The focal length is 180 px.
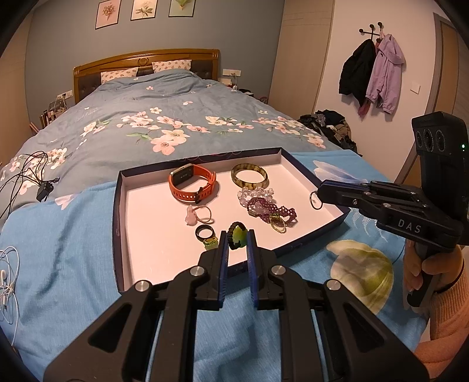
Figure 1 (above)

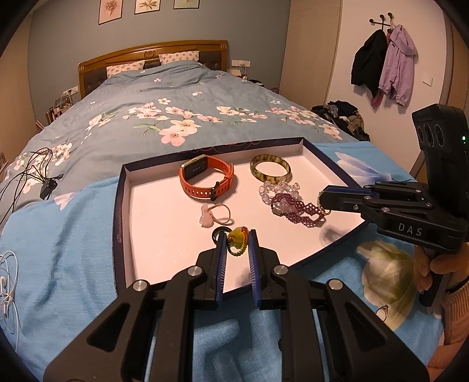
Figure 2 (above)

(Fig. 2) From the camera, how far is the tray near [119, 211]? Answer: about 157 mm
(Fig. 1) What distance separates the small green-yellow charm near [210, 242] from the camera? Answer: about 192 mm
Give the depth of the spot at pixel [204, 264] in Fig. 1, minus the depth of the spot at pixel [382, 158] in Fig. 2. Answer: -280 mm
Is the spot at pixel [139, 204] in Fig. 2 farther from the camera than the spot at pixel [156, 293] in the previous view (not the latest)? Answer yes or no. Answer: yes
